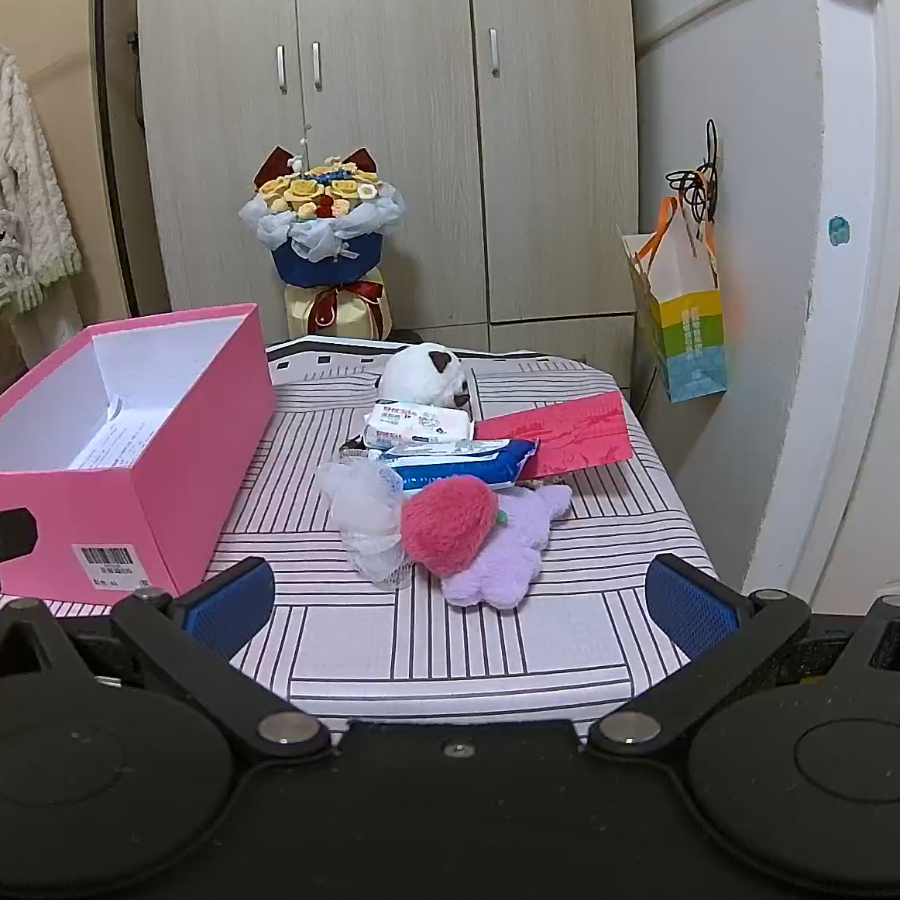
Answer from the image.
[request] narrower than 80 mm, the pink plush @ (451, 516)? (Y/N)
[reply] Y
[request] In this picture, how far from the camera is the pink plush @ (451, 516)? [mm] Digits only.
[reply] 317
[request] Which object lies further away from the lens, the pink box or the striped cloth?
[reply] pink box
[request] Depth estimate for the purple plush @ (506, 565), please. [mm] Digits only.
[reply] 328
